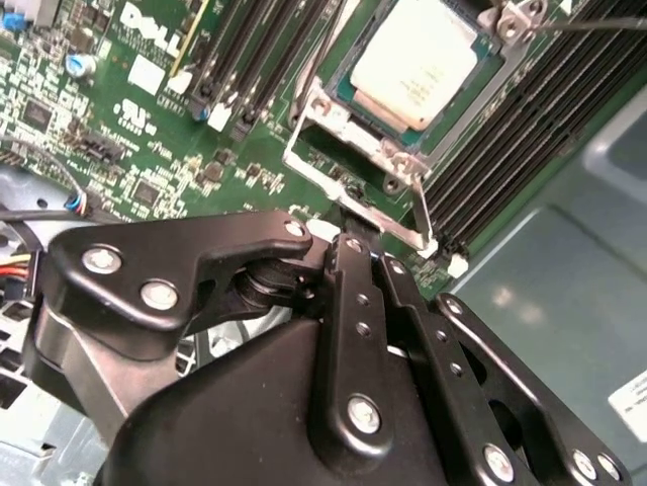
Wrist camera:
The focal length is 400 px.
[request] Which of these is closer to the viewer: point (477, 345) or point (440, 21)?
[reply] Point (477, 345)
